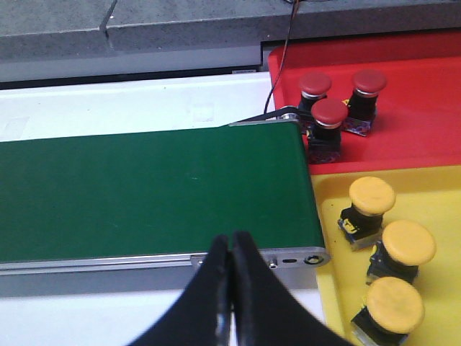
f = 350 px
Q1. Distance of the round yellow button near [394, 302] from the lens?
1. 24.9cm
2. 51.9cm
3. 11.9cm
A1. 1. 24.9cm

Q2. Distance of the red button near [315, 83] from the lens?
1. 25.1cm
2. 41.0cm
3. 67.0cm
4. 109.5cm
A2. 2. 41.0cm

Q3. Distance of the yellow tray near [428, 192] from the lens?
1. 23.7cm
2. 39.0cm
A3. 2. 39.0cm

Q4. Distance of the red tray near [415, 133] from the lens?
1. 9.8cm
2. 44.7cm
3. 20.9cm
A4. 2. 44.7cm

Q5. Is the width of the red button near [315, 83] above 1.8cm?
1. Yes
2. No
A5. 1. Yes

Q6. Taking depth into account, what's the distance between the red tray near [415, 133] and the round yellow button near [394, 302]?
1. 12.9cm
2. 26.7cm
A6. 2. 26.7cm

